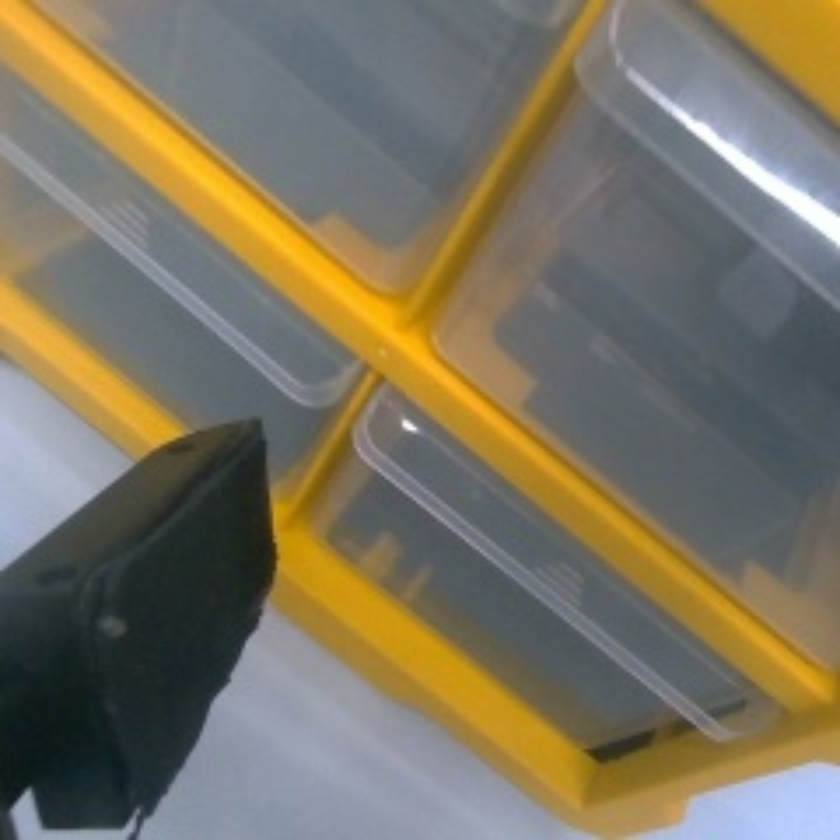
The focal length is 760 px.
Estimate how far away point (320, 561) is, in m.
0.224
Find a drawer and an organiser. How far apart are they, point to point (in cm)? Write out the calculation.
Drawer: at (733, 323), depth ~ 12.6 cm
Organiser: at (470, 575), depth ~ 20.2 cm
Gap across the image ~ 7.5 cm
Depth gap = 20.2 - 12.6 = 7.6 cm
Straight-line distance = sqrt(gap across the image**2 + depth gap**2) = sqrt(7.5**2 + 7.6**2) = 10.7 cm
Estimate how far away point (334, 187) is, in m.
0.148
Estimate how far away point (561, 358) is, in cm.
14.6
